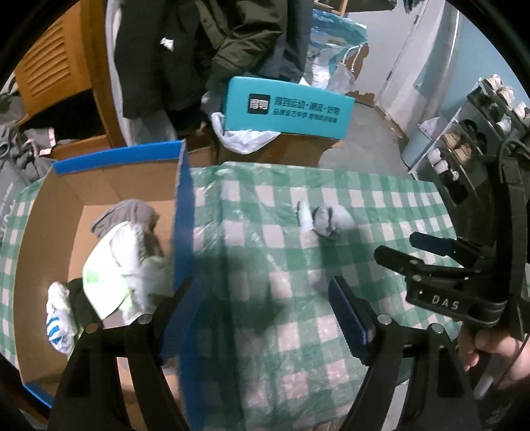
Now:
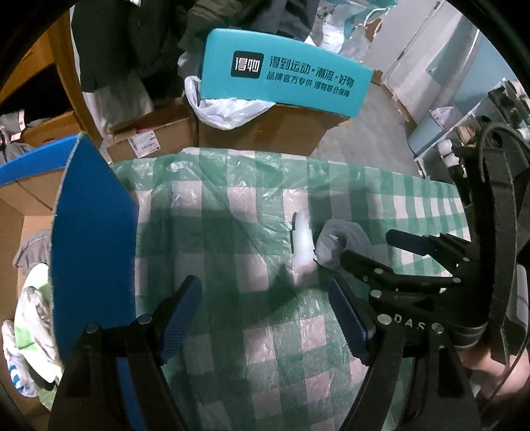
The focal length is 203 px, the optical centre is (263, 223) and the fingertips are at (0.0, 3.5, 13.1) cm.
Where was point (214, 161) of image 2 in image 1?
[245, 169]
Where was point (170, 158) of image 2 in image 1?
[216, 167]
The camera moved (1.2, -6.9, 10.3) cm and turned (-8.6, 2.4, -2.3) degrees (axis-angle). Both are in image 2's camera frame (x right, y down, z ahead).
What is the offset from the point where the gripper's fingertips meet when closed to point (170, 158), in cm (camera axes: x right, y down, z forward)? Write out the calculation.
Same point in image 1: (216, 167)
Lens distortion: too large to triangulate
Depth: about 18.2 cm
Right of the camera: about -9.4 cm
Down from the camera: about -6.5 cm
From the fingertips = (right, down, depth) - fingertips = (-9.4, -6.5, 18.2) - (0.0, 3.5, 13.1) = (-9.4, -10.0, 5.1) cm
Is that point where the fingertips would close? no
